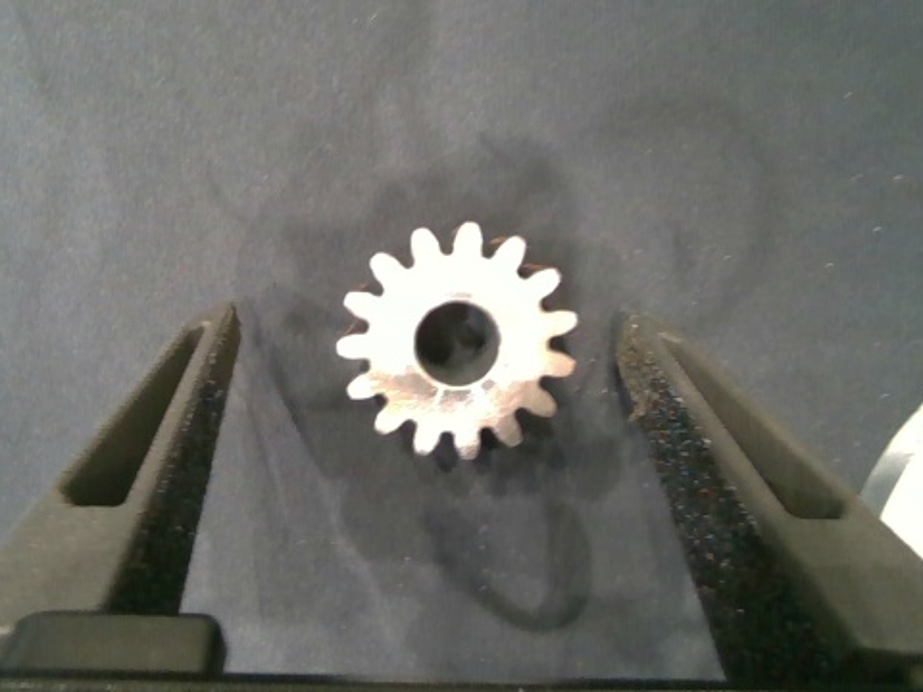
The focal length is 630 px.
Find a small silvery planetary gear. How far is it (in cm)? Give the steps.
Pixel: (456, 352)
Edges: (452, 438), (461, 227)
Span in pixels = sqrt((461 - 452)^2 + (438 - 227)^2) = 211 px
True span: about 4.0 cm
Distance from the camera = focal length * true span / span in pixels = 630 * 4.0 / 211 = 11.9 cm
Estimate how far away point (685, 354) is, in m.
0.105
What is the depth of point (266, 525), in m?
0.145
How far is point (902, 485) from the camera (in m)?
0.128
